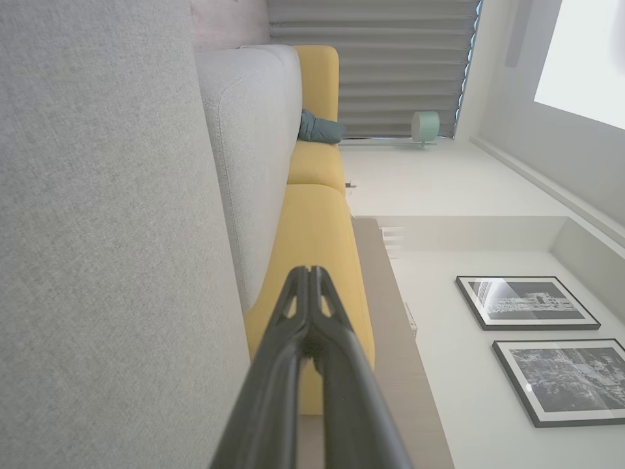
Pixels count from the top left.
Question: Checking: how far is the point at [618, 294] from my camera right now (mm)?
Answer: 1696mm

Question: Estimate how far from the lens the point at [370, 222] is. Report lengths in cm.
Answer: 205cm

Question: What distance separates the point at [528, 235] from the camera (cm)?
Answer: 219cm

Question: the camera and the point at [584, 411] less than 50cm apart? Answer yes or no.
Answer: no

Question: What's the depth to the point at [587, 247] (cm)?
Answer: 193cm

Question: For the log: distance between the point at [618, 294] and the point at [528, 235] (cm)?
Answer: 62cm

